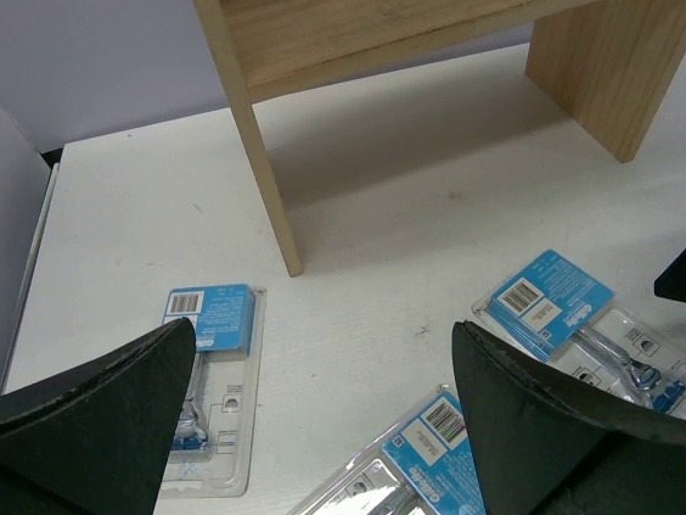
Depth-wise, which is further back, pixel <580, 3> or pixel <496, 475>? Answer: pixel <580, 3>
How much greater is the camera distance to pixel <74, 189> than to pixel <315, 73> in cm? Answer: 28.6
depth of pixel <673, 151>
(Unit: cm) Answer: 53.1
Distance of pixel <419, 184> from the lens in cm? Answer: 54.6
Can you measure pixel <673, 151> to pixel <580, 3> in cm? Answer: 26.9
